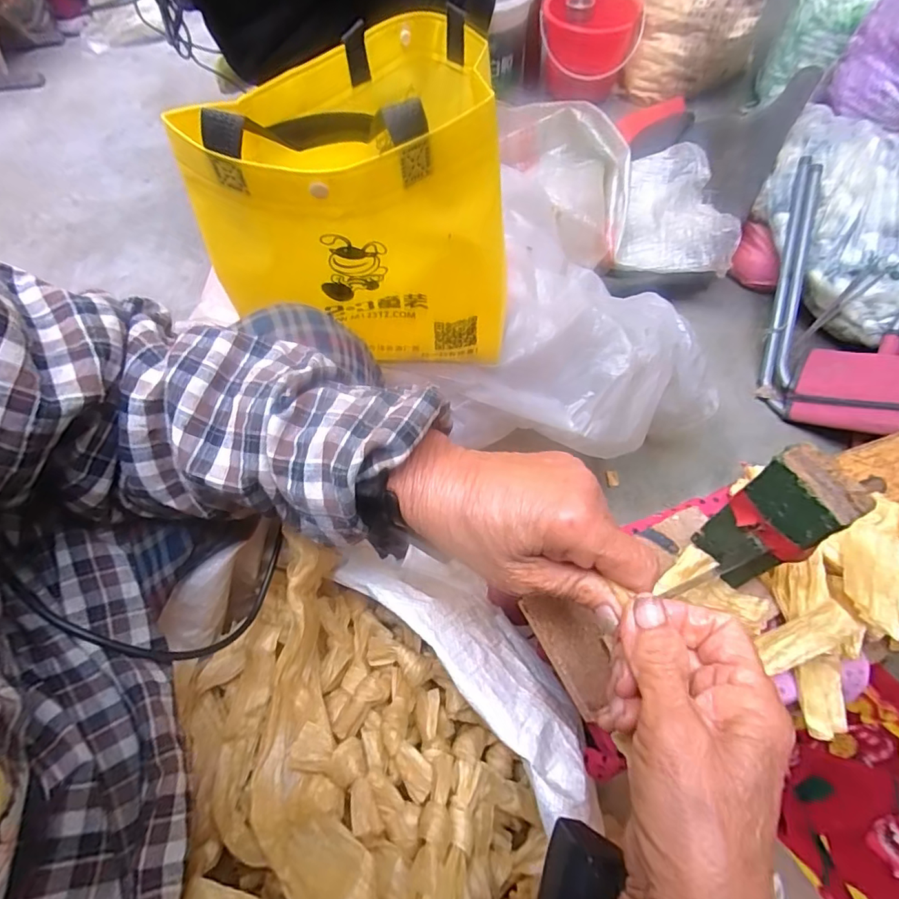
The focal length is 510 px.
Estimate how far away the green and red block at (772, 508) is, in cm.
27.4
